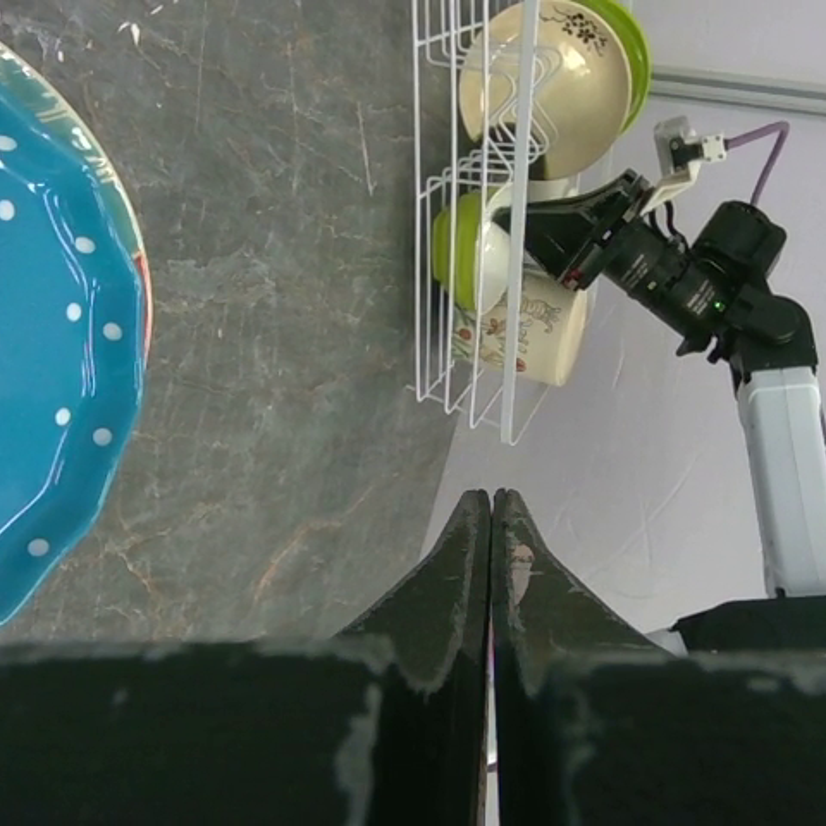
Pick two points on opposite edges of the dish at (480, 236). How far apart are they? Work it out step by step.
Actual size ≈ 9.4 cm
Opposite edges: (469, 310), (472, 193)
Size in pixels = √((472 − 469)² + (310 − 193)²) = 117 px
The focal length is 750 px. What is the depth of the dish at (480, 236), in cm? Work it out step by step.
Distance from the camera = focal length × actual size / size in pixels = 750 × 9.4 / 117 = 60.3 cm
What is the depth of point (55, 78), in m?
0.293
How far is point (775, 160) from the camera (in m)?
0.883
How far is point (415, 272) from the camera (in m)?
0.634
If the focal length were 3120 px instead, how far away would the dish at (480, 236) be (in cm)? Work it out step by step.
Distance from the camera = focal length × actual size / size in pixels = 3120 × 9.4 / 117 = 250.7 cm
